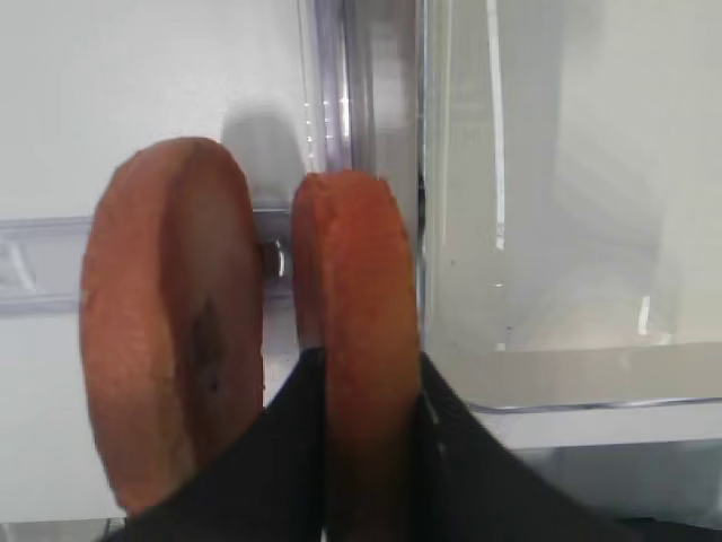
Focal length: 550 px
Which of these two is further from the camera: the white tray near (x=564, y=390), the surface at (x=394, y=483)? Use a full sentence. When the white tray near (x=564, y=390) and the surface at (x=394, y=483) are compared by camera distance, the farther is the white tray near (x=564, y=390).
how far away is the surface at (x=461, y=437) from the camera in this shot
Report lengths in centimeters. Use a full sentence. The distance from the camera to the surface at (x=461, y=437) is 8 centimeters.
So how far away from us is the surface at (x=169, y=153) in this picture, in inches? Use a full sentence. The surface at (x=169, y=153) has a depth from the camera of 5 inches.
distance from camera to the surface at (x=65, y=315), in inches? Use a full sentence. The distance from the camera to the surface at (x=65, y=315) is 8 inches.
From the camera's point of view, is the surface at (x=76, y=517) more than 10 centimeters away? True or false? True.
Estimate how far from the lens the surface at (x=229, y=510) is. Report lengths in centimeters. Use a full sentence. Looking through the camera, the surface at (x=229, y=510) is about 6 centimeters away.
